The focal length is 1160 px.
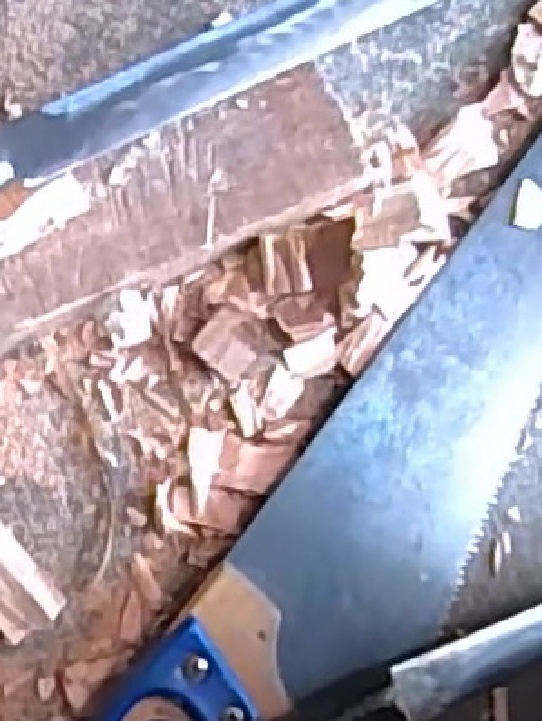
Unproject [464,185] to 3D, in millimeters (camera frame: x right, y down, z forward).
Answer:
(93, -85, 572)

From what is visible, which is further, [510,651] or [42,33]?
[42,33]

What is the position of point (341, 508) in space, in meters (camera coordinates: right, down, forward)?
(0.031, 0.066, 0.526)

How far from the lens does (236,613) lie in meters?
0.50

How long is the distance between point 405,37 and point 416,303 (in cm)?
14.4

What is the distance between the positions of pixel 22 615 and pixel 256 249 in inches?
7.83

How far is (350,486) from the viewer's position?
52.8cm

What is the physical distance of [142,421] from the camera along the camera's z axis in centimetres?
53.7

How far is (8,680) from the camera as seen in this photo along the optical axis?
1.662 ft

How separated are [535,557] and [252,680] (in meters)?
0.15

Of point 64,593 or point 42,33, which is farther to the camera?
point 42,33

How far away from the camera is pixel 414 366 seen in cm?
54.0

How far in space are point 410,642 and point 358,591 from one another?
0.03 m

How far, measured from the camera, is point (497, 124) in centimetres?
58.3

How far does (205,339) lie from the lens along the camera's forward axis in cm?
52.9

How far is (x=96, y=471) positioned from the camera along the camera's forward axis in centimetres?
53.0

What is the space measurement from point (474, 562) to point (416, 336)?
10.6cm

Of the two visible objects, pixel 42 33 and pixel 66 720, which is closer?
pixel 66 720

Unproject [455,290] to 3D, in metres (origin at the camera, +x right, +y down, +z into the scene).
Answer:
(0.086, -0.033, 0.551)

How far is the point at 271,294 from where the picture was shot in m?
0.55
